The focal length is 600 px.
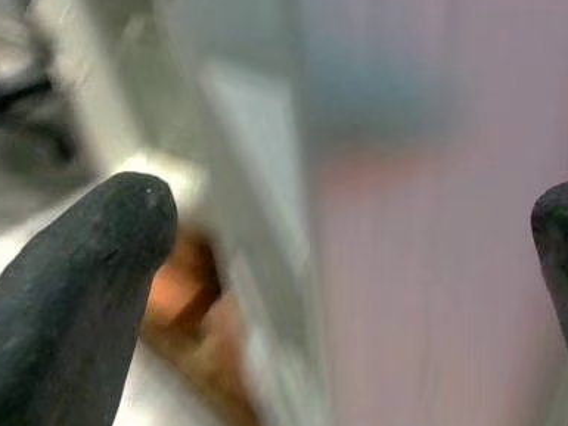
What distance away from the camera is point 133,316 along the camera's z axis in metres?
0.085

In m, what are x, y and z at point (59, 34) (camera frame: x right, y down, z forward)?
(-0.315, -0.251, 0.835)

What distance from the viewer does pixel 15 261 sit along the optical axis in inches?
2.87

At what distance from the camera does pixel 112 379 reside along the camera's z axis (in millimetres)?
79

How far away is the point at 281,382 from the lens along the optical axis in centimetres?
56.0

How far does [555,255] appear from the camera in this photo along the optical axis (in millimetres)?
92

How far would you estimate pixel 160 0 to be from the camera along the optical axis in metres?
0.437

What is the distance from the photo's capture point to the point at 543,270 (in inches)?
3.88

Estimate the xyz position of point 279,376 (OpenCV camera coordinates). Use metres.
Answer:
(-0.004, 0.153, 0.565)

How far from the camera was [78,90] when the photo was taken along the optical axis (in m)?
0.882

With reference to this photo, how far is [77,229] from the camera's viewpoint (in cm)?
7.8

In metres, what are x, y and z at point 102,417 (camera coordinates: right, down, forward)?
(-0.023, 0.026, 0.077)
